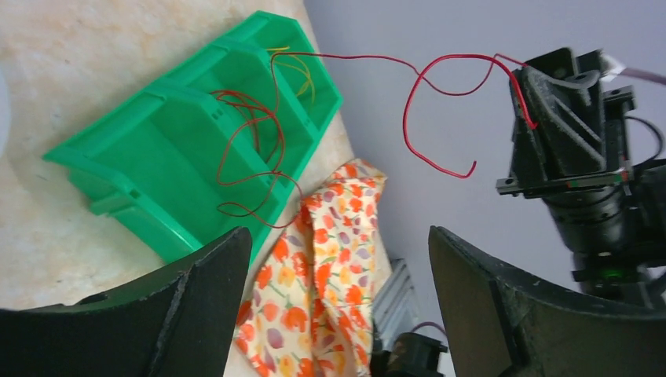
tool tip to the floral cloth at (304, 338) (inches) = 14
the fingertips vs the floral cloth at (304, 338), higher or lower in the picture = higher
